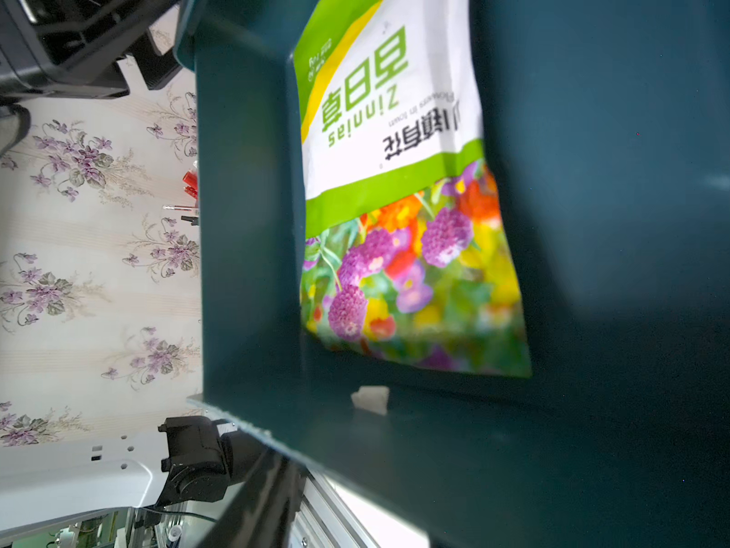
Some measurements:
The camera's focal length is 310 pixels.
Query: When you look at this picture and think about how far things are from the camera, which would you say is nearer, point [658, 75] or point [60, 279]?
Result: Point [658, 75]
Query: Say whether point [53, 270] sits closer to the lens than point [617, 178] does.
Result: No
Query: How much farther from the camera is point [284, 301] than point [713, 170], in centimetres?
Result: Approx. 11.0 centimetres
